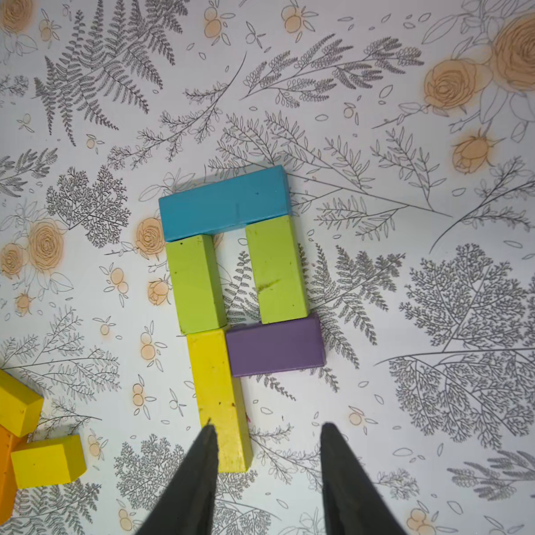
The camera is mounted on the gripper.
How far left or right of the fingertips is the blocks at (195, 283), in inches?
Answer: Roughly 1.9 in left.
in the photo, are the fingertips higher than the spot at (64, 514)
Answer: Yes.
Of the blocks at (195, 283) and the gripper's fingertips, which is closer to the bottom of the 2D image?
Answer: The gripper's fingertips are nearer the bottom of the 2D image than the blocks at (195, 283).
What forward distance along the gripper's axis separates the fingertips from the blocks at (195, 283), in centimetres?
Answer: 11.3 cm from the fingertips.
